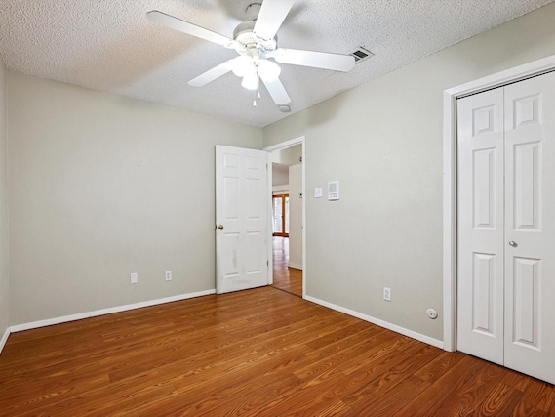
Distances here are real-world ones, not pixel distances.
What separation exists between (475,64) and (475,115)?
383 mm

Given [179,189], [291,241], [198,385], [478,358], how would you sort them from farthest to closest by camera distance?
[291,241] > [179,189] > [478,358] > [198,385]

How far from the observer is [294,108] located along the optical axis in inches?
146

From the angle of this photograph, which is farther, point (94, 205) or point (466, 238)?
point (94, 205)

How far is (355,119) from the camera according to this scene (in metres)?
3.08

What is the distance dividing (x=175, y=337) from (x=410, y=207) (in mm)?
2459

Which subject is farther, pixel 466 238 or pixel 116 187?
pixel 116 187

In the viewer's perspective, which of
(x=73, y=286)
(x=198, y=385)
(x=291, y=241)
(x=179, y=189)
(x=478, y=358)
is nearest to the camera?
(x=198, y=385)

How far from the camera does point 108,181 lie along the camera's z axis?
3178mm

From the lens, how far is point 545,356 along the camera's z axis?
6.23 feet

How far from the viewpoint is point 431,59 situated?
2.45m

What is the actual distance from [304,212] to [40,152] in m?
2.95

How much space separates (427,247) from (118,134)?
11.3ft

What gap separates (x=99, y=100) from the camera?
3.13 meters

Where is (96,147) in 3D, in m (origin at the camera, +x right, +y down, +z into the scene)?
(-2.01, -0.67, 3.10)

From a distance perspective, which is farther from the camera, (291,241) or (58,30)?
(291,241)

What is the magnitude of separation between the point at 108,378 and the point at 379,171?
284cm

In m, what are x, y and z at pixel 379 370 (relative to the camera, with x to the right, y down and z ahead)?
(0.74, 1.17, 2.06)

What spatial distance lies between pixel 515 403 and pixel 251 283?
309 centimetres

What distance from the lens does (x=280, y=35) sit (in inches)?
85.1

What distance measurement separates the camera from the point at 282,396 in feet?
5.79

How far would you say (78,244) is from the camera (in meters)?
2.99

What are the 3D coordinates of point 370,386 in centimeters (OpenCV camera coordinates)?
(61, 117, 187)
